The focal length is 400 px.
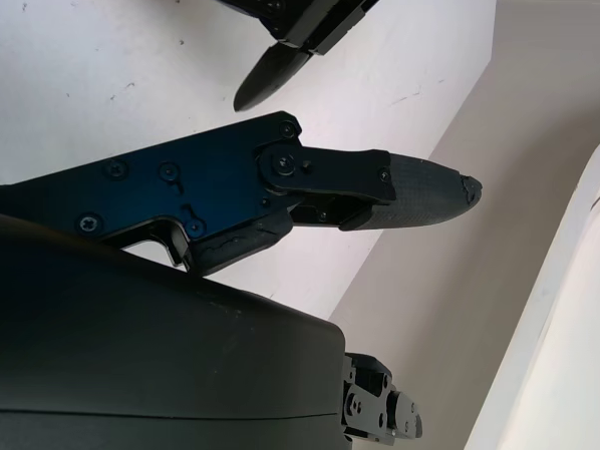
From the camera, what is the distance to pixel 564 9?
905 millimetres

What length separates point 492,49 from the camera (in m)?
0.859

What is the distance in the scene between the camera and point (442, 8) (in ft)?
1.946

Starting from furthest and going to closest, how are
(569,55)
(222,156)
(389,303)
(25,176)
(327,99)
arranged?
1. (569,55)
2. (389,303)
3. (327,99)
4. (25,176)
5. (222,156)

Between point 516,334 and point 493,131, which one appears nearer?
point 516,334

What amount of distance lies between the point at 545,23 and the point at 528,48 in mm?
86

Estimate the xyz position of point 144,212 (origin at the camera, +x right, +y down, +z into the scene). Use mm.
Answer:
(-30, -2, 78)

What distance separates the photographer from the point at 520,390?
1.713ft

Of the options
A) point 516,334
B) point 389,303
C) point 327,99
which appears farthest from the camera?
point 389,303

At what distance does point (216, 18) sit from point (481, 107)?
2.371 ft

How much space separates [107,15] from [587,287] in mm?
820

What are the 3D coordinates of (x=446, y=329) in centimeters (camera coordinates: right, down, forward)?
(26.1, 18.6, 69.0)

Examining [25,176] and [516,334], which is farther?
[516,334]

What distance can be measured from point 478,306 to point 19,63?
709 mm

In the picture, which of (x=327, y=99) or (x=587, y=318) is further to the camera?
(x=587, y=318)

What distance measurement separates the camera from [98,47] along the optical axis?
0.244 m

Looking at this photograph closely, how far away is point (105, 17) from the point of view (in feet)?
0.789

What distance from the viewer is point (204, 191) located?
8.4 cm

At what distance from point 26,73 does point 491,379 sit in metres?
0.721

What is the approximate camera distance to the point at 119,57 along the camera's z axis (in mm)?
255

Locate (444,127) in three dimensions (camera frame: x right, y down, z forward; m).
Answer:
(0.299, -0.201, 0.806)

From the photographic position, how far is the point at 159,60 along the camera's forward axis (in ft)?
0.908

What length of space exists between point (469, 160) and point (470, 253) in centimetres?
20.2
